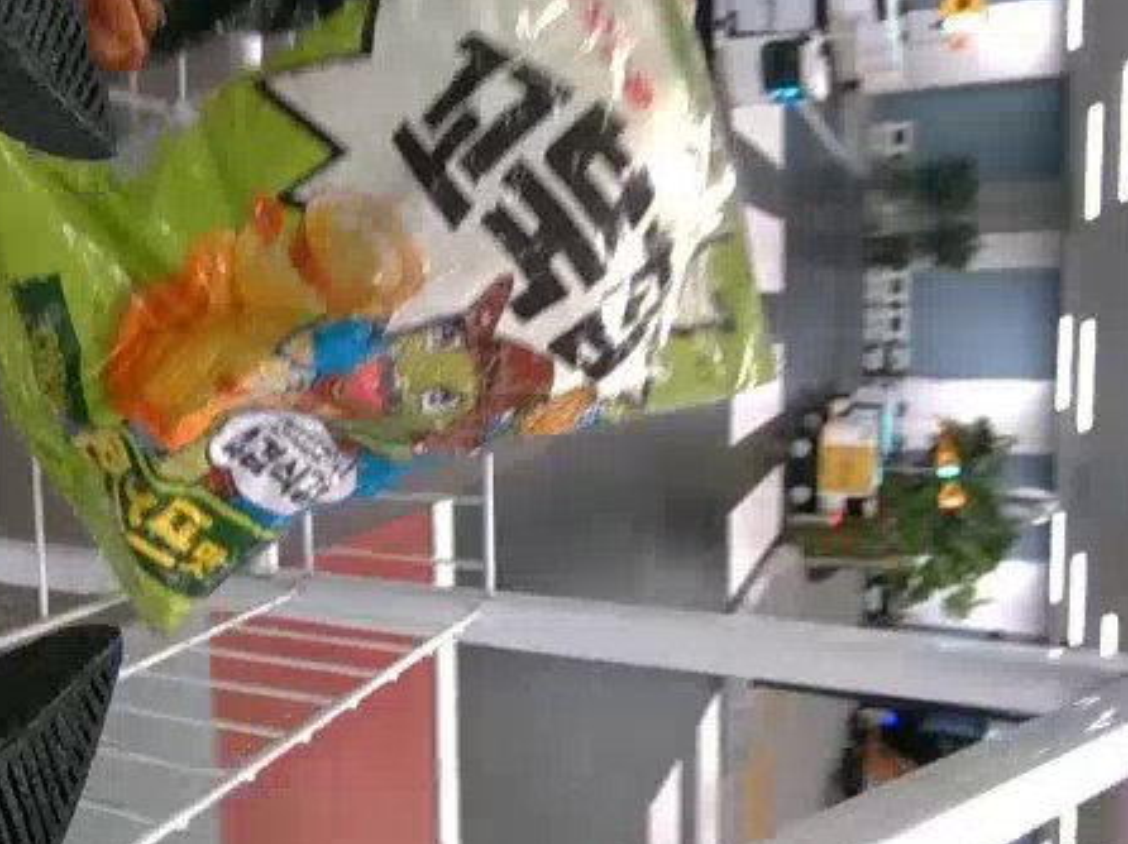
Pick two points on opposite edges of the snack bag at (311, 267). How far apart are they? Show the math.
Physical size ≈ 21.8 cm
Opposite edges: (5, 394), (711, 103)
Size in the image = √((711 - 5)² + (394 - 103)²) = 764 px
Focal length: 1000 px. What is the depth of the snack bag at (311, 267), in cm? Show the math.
Depth = focal length × physical size / size in the image = 1000 × 21.8 / 764 = 28.5 cm
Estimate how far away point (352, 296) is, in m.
0.261
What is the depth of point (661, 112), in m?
0.278
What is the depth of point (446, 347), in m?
0.271
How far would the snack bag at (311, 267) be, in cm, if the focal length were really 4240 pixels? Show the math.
Depth = focal length × physical size / size in the image = 4240 × 21.8 / 764 = 121.0 cm
